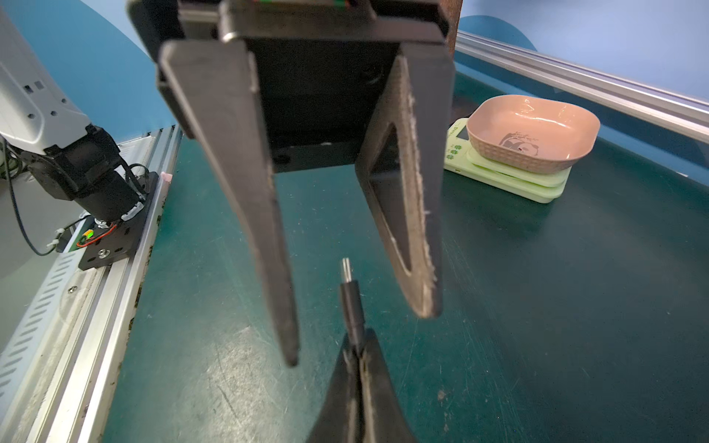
how much sideways and how much vertical for the gripper to target the pink panda dish at pixel x=533, y=131
Answer in inches. Round it. Reply in plain English.
You point straight at the pink panda dish at pixel x=533, y=131 after moving 11 inches right and 1 inch up.
Give the along-axis distance from the fingertip plane to the pink panda dish at pixel x=533, y=131. Answer in inches. Round it. Reply in plain English.
Moving straight along its axis, the tool tip reaches the level of the pink panda dish at pixel x=533, y=131 after 13 inches.
Which way should I jog the tool to line it up with the electronic scale at pixel x=510, y=184, left or right? Reply in plain English.
Relative to the gripper, the electronic scale at pixel x=510, y=184 is on the right.
